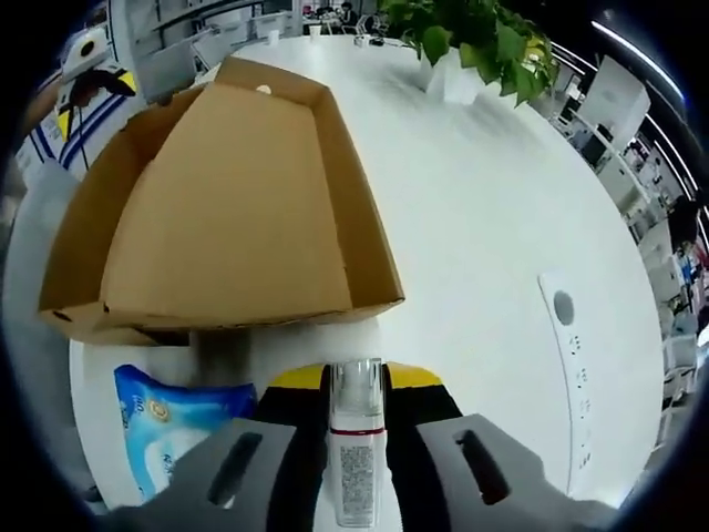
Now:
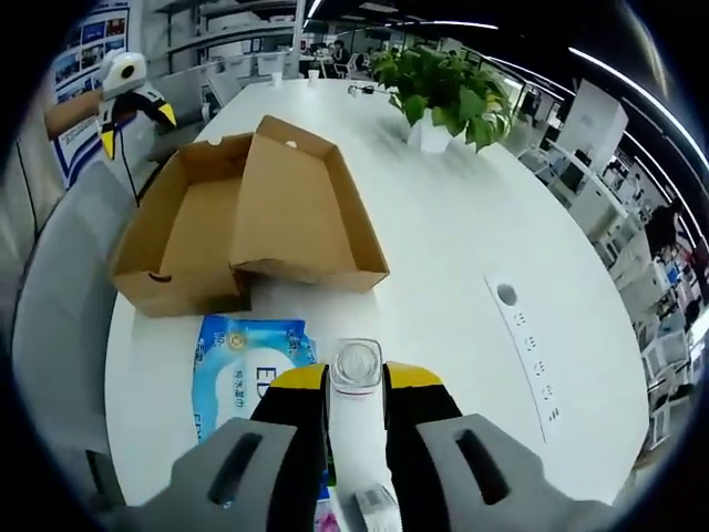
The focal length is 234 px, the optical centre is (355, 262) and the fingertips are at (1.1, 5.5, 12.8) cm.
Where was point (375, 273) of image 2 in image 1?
[382, 304]
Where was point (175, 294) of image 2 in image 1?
[83, 331]
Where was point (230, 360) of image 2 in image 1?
[156, 436]
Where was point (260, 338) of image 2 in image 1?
[185, 412]
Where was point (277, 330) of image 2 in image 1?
[207, 403]
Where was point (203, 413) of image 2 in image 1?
[144, 488]
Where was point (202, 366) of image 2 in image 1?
[129, 434]
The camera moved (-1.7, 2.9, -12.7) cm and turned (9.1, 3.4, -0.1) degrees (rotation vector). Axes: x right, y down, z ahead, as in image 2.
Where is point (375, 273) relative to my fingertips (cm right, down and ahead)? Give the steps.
Same point in image 1: (382, 304)
Lens distortion: small
Corrected for the turn = (382, 304) rotated by (-9.1, -3.4, 0.1) degrees = (369, 344)
Disparity in y = 344 - 273 = 71 px
Pixels from centre = 344 - 262 = 82 px
Depth = (focal length · move down - pixels from centre · move ahead) / disparity = (234 · 2.9 - 82 · (-12.7)) / 71 = (678.6 - (-1041.4)) / 71 = 1720 / 71 = 24.2 cm
Right of the camera = (x - centre x) · depth / focal length = (375 - 355) · 24.2 / 234 = 2.1 cm
Down from the camera = (y - centre y) · depth / focal length = (273 - 262) · 24.2 / 234 = 1.1 cm
Offset = (right, down, depth) - fingertips = (2.1, 1.1, 24.2) - (1.1, 5.5, 12.8) = (1.0, -4.4, 11.4) cm
Between the fingers? no
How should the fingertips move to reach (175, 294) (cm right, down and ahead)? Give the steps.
Same point in image 1: (83, 331)
Lens distortion: too large to triangulate
Depth by eye ≈ 18.4 cm
Right of the camera ≈ -18.2 cm
Down from the camera ≈ 3.3 cm
Offset = (right, down, depth) - fingertips = (-18.2, 3.3, 18.4) - (1.1, 5.5, 12.8) = (-19.3, -2.2, 5.6) cm
Between the fingers? no
